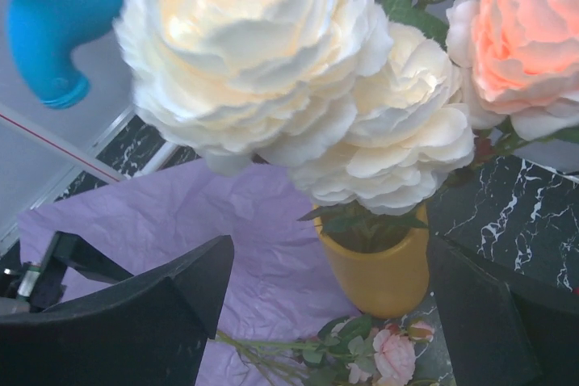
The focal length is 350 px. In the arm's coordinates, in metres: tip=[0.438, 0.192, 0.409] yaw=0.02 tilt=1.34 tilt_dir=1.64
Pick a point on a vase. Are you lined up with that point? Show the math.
Vase: at (382, 278)
Where the gripper would land if lowered straight down: (372, 324)
Gap right in the image ≈ 0.021 m
Gap up in the image ≈ 0.020 m
Image right, in the arm's axes = (cos(yaw), sin(yaw)) = (cos(0.02), sin(0.02)) = (1.000, 0.020)
Image up, in the arm's axes = (-sin(yaw), cos(yaw)) = (-0.020, 1.000)
Move = gap right × image right + gap up × image up = 0.021 × (1.000, 0.020) + 0.020 × (-0.020, 1.000) = (0.021, 0.020) m
New position = tip + move = (0.438, 0.192) + (0.021, 0.020) = (0.459, 0.212) m
Distance to move = √(0.021² + 0.020²) = 0.029 m
Lined up (within 0.02 m)? 0.029 ≥ 0.02, so no
